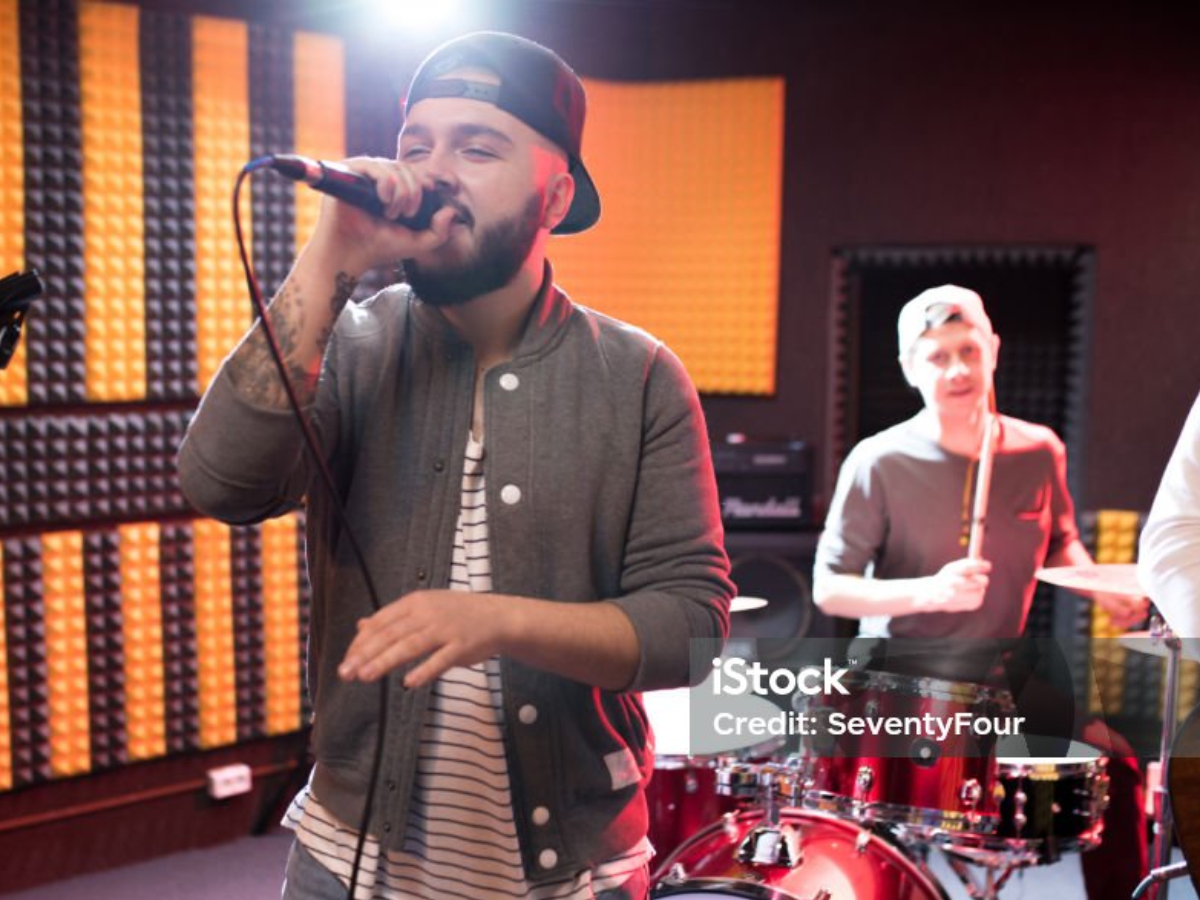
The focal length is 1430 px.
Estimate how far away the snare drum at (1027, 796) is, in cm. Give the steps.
Endpoints: (942, 840), (1101, 840)
Real span ≈ 33.4 cm
Apparent span = 1101 − 942 = 159 px
Distance = focal length × real span ÷ apparent span = 1430 × 33.4 ÷ 159 = 300.4 cm
